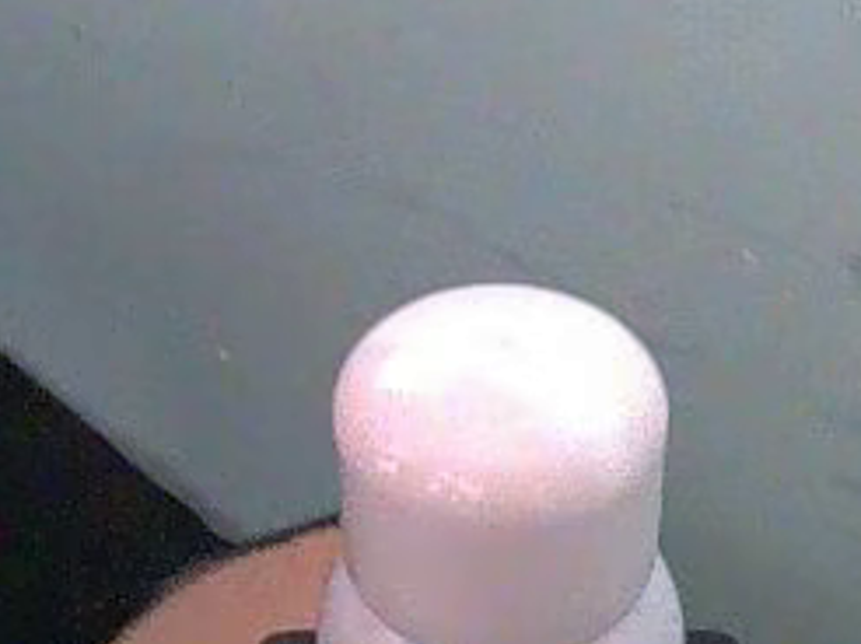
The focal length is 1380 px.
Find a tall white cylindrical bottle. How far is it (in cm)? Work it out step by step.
Location: (502, 631)
Opposite edges: (320, 628), (680, 628)
Apparent size = 680 − 320 = 360 px
True size ≈ 3.7 cm
Distance from the camera = focal length × true size / apparent size = 1380 × 3.7 / 360 = 14.2 cm
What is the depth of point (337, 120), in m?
0.51
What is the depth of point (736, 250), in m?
0.39
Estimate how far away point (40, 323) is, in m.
0.71
